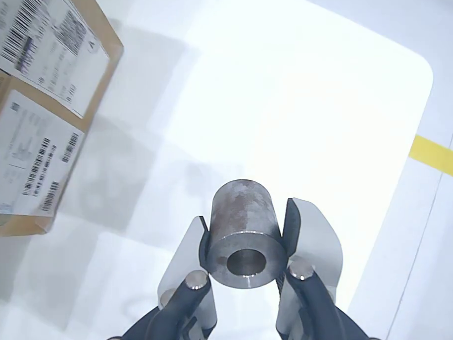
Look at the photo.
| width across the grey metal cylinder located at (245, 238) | 3.3 centimeters |
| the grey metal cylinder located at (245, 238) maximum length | 5.2 centimeters |
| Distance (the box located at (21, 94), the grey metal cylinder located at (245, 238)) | 22.3 centimeters |
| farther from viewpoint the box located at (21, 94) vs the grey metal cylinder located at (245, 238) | The box |
